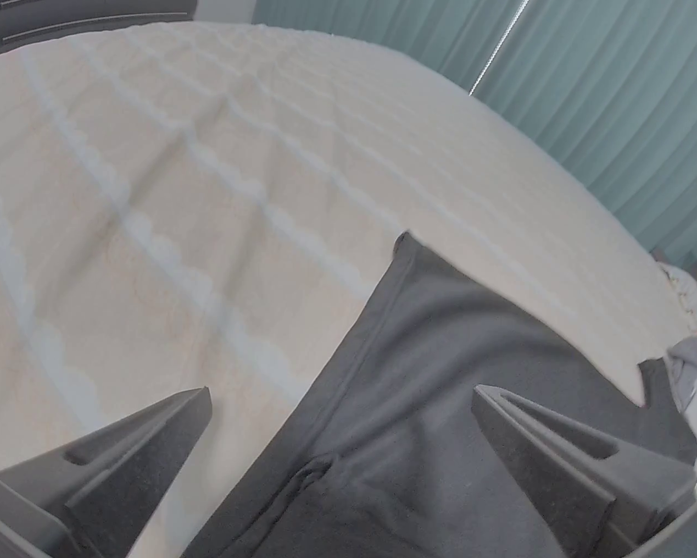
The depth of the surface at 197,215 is 0.16 m.
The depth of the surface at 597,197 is 1.15 m.
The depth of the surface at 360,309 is 0.17 m.
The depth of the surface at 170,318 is 0.12 m.
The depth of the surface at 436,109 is 0.52 m.
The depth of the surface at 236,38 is 0.38 m.
